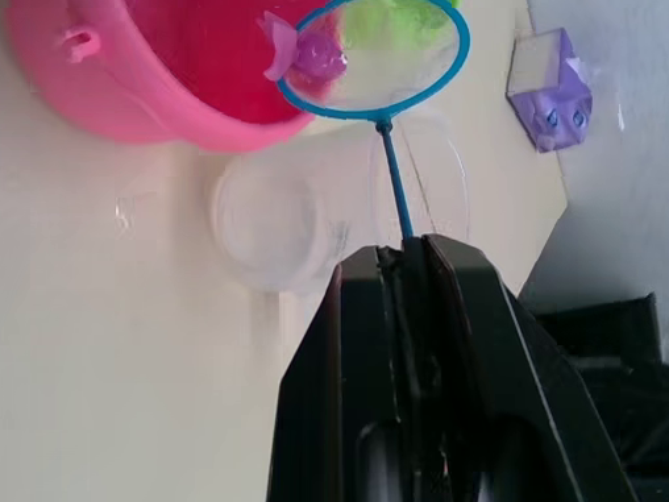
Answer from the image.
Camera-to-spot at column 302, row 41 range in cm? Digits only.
18.5

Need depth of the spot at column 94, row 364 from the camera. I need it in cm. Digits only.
23.5

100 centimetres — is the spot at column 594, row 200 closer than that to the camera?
yes

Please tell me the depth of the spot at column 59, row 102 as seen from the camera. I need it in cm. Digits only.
21.0

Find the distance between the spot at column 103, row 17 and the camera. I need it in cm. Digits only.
15.3

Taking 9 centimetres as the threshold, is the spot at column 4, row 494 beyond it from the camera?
yes

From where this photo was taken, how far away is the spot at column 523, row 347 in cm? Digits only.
6.1

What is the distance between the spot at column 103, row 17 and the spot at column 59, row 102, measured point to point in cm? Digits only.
7.1

